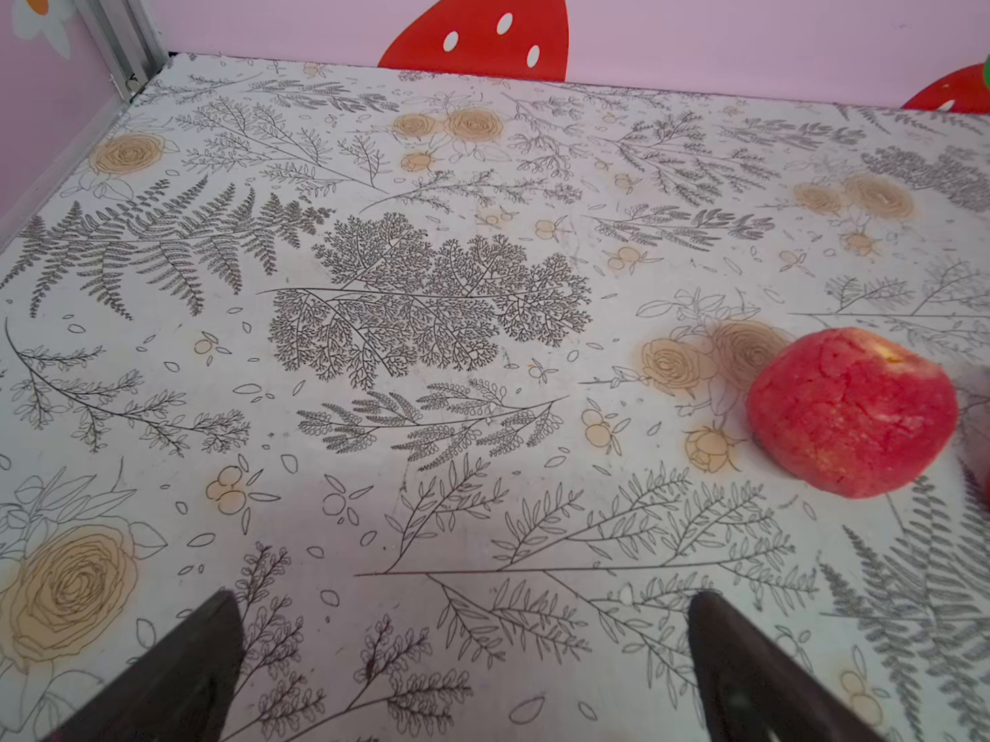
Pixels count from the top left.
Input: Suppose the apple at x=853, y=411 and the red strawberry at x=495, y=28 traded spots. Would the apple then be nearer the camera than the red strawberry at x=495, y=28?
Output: no
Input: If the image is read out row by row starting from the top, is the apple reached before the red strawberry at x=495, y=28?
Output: no
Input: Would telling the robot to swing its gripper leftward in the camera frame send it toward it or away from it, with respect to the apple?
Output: away from it
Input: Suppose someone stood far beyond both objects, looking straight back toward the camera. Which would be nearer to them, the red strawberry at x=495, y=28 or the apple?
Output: the red strawberry
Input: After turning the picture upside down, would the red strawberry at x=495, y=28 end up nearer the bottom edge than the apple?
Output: yes
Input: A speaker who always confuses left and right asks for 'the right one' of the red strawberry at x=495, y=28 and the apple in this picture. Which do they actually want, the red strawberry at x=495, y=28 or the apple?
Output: the red strawberry
